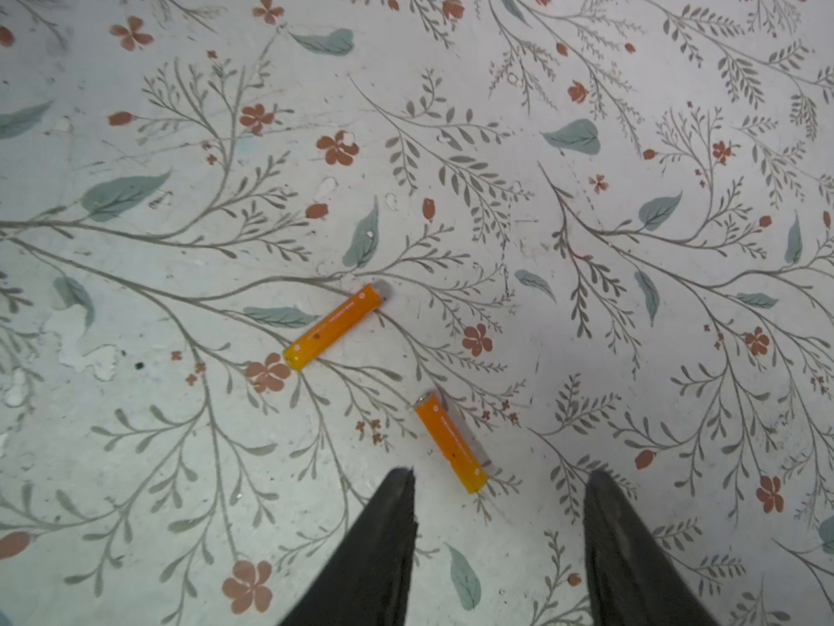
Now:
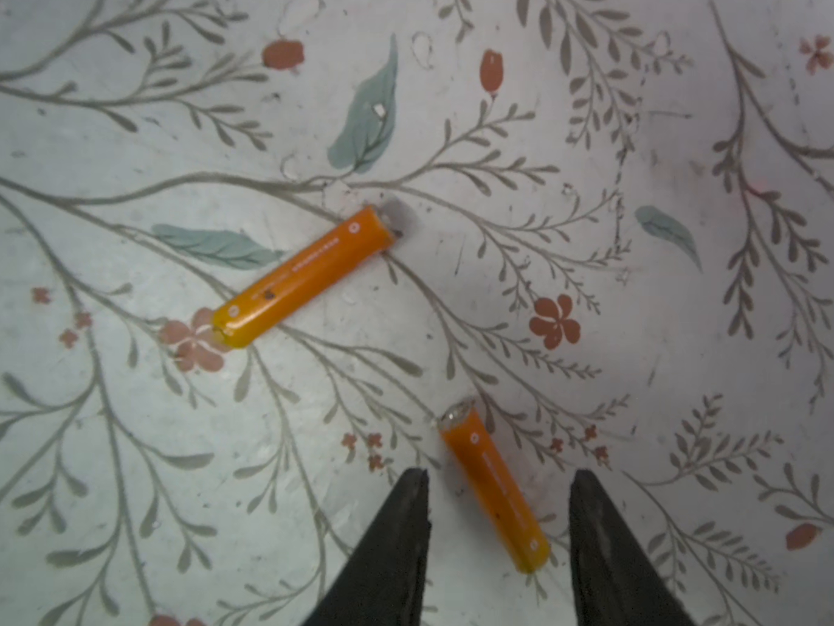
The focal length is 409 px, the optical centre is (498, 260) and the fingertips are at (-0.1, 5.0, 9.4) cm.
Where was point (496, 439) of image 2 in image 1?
[449, 415]
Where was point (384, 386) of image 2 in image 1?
[380, 389]
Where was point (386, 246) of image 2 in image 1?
[377, 306]
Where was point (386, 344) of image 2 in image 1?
[379, 363]
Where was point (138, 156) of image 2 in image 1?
[236, 271]
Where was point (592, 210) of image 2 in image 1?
[490, 275]
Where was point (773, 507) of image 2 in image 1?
[623, 441]
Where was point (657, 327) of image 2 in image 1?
[536, 337]
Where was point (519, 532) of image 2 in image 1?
[469, 474]
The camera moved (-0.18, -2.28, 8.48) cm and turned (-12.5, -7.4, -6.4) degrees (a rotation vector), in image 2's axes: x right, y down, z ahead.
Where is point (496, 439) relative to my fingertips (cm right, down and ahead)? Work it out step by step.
Same point in image 1: (449, 415)
Lens distortion: small
With the camera's turn undone = (449, 415) rotated by (12.5, 7.4, 6.4) degrees = (492, 315)
Parallax in y = 315 - 439 = -124 px
Pixels from centre = 315 - 260 = 55 px
Depth = (focal length × move down - pixels from centre × move ahead) / parallax = (409 × (-2.28) - 55 × 8.48) / (-124) = (-932.52 - 466.4) / (-124) = -1398.92 / (-124) = 11.3 cm
Right of the camera ≈ -0.1 cm
Down from the camera ≈ 4.6 cm
From the fingertips = (right, down, depth) - fingertips = (-0.1, 4.6, 11.3) - (-0.1, 5.0, 9.4) = (0.0, -0.4, 1.9) cm
Between the fingers? no
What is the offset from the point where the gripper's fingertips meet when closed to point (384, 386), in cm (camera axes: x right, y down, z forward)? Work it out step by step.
Same point in image 1: (380, 389)
Lens distortion: small
With the camera's turn undone = (380, 389) rotated by (12.5, 7.4, 6.4) degrees = (431, 284)
Parallax in y = 284 - 386 = -102 px
Pixels from centre = 284 - 260 = 24 px
Depth = (focal length × move down - pixels from centre × move ahead) / parallax = (409 × (-2.28) - 24 × 8.48) / (-102) = (-932.52 - 203.52) / (-102) = -1136.04 / (-102) = 11.1 cm
Right of the camera ≈ -3.1 cm
Down from the camera ≈ 3.2 cm
From the fingertips = (right, down, depth) - fingertips = (-3.1, 3.2, 11.1) - (-0.1, 5.0, 9.4) = (-3.0, -1.8, 1.7) cm
Between the fingers? no
